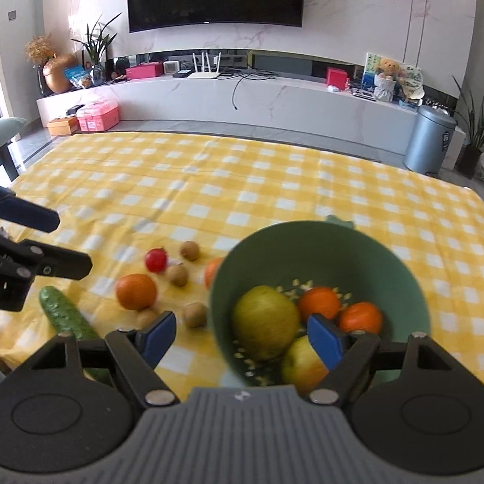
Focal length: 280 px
Q: In this wrist-camera shot, is the green colander bowl at pixel (388, 260) to the right or the left of the green pear?
A: right
Q: Quick one: in the image, is the apple down or up from the green colander bowl at pixel (388, 260)?
A: down
Q: The apple: which way does the cucumber have to move to get there, right or left?
A: right
